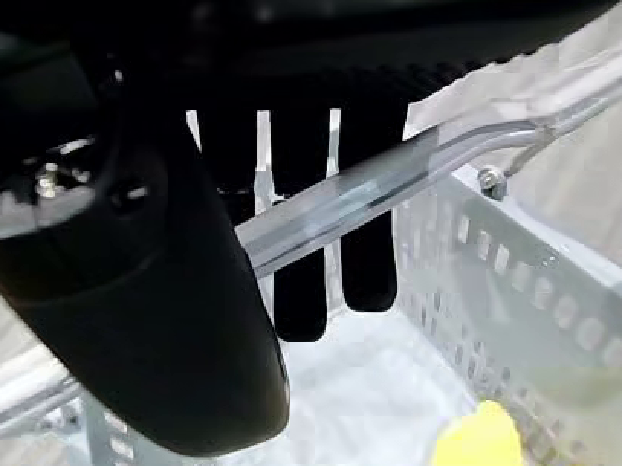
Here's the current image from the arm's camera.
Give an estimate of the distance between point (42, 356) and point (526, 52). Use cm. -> Between point (42, 356) and point (526, 52), the distance is 10 cm.
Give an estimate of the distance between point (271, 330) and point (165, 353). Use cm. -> Between point (271, 330) and point (165, 353), the distance is 2 cm.
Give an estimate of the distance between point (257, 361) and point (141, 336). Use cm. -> Between point (257, 361) and point (141, 336), the distance is 2 cm.
